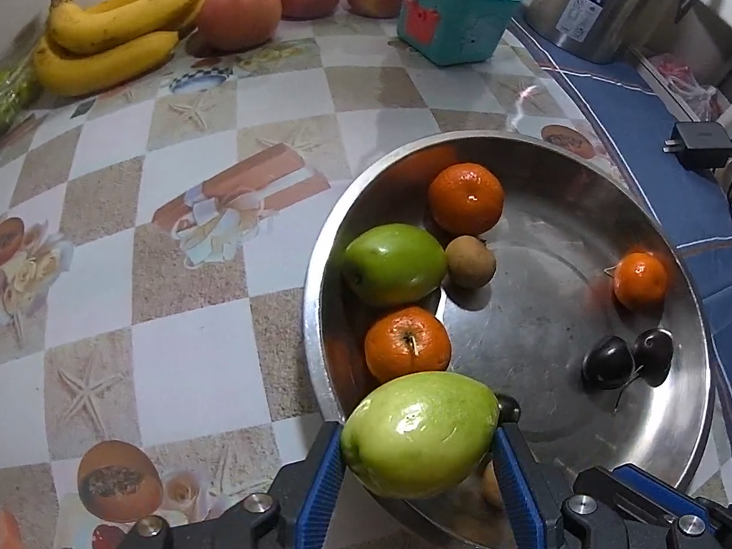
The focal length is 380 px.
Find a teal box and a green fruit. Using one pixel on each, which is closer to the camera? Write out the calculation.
Teal box: pixel (455, 24), depth ≈ 23.1 cm
Green fruit: pixel (420, 432), depth ≈ 10.2 cm
Comparison: 10.2 < 23.1
Closer to the camera: green fruit
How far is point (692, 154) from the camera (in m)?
0.298
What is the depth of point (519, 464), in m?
0.097
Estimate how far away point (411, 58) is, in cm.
27.0
